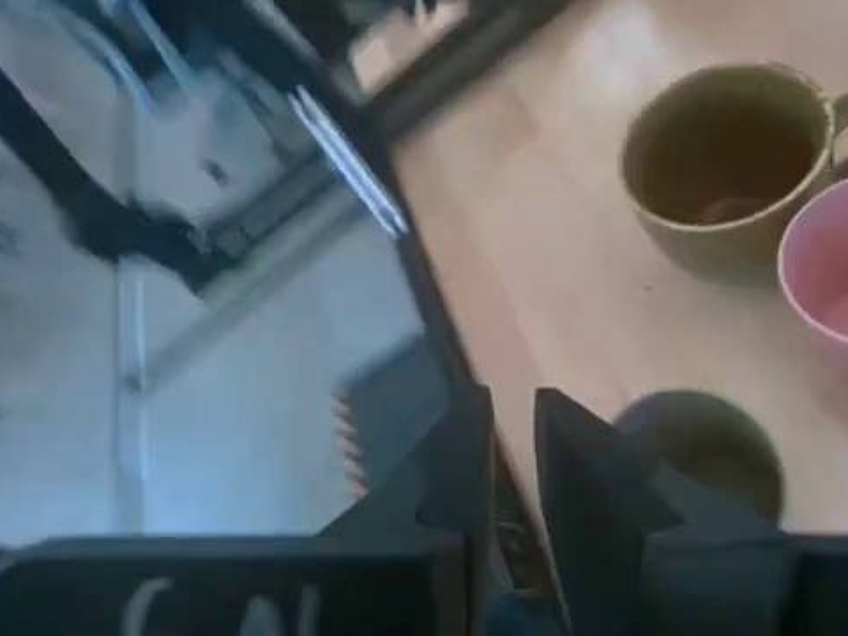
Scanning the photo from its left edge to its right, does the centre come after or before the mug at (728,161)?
before
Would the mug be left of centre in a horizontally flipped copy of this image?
yes
